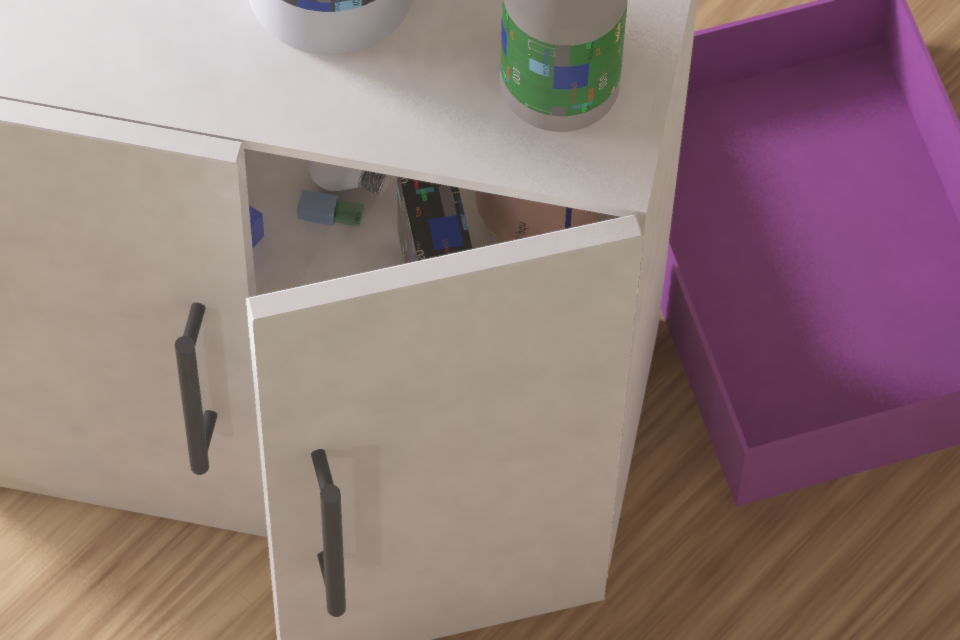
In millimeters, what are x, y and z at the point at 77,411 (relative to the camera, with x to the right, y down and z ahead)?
(-237, 54, 2078)

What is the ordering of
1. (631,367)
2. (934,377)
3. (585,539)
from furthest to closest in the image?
(934,377) → (585,539) → (631,367)

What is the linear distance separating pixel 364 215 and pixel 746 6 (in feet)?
1.476

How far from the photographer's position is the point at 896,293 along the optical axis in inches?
89.27

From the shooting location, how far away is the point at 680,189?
90.65 inches

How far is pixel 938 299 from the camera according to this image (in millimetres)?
2266

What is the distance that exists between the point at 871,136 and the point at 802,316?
0.476 feet

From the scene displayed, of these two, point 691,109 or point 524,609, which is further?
point 691,109

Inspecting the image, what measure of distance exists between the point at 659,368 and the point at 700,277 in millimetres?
71

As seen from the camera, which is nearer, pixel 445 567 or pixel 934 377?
pixel 445 567

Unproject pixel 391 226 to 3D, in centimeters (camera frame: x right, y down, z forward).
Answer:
(-5.1, -5.4, 202.7)

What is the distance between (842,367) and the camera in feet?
7.352

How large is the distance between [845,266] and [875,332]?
2.01 inches

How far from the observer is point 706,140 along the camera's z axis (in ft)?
7.615

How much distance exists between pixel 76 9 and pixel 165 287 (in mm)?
172

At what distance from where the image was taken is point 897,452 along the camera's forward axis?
86.61 inches

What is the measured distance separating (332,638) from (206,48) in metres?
0.439

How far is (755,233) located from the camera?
7.505 feet

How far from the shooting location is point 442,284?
69.44 inches

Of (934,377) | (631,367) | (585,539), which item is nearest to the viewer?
(631,367)

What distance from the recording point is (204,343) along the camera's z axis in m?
1.969

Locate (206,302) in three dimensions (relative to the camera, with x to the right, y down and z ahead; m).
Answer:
(-0.149, -0.010, 1.926)

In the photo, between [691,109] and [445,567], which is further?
[691,109]
